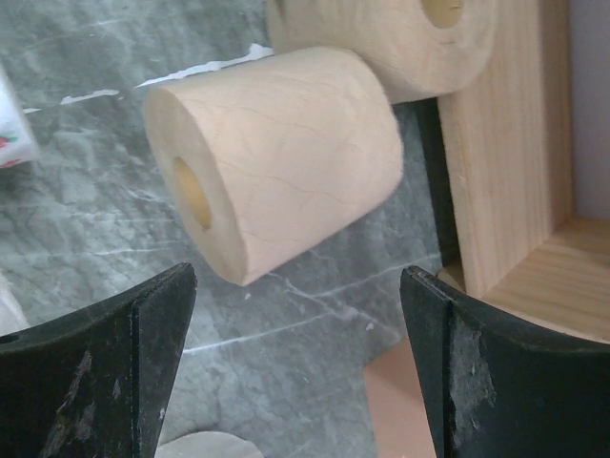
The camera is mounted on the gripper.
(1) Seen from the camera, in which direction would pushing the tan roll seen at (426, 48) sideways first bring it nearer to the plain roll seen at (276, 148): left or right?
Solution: Left
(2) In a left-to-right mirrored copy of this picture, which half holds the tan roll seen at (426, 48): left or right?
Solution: Left
